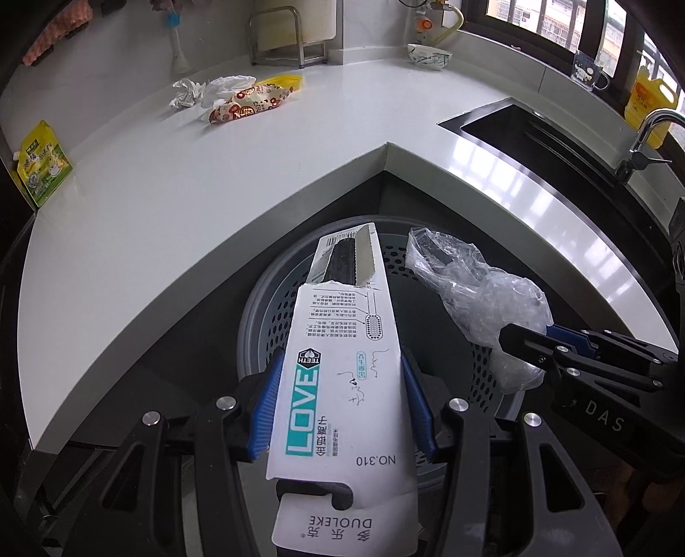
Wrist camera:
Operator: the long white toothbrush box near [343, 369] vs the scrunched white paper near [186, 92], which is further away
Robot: The scrunched white paper
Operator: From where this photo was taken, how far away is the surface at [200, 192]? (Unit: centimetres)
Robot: Approximately 19.8 cm
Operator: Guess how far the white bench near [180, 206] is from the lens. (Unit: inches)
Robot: Approximately 7.5 in
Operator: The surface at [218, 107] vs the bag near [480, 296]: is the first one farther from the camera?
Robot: Yes
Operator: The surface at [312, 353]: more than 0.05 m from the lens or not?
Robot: Yes
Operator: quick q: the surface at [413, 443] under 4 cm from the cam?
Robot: No
